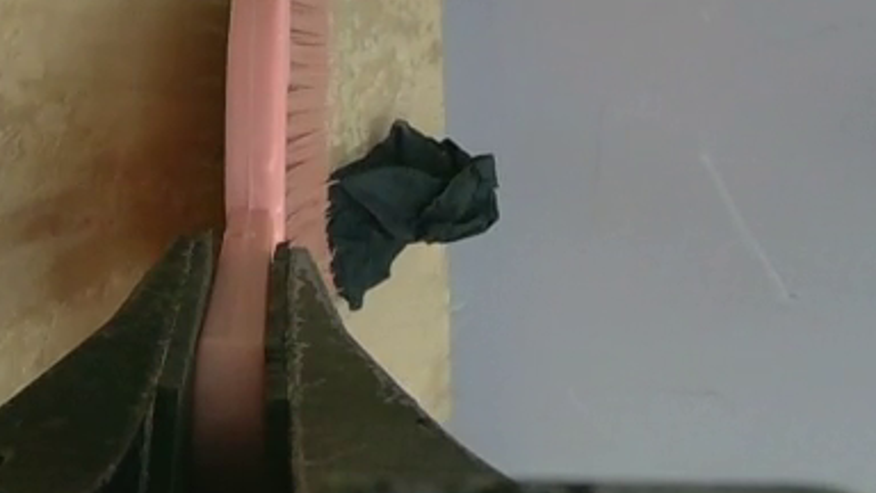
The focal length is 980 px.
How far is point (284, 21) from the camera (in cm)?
19.3
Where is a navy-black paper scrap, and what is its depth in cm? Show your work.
Position in the image: (414, 204)
Endpoints: (369, 148), (428, 244)
Size in the image = √((428 − 369)² + (244 − 148)²) = 113 px
True size ≈ 3.8 cm
Distance = focal length × true size ÷ size in the image = 980 × 3.8 ÷ 113 = 33.0 cm
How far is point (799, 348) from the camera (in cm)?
33.9
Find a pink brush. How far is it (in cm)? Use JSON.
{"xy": [270, 94], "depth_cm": 18.1}
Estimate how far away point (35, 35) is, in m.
0.198
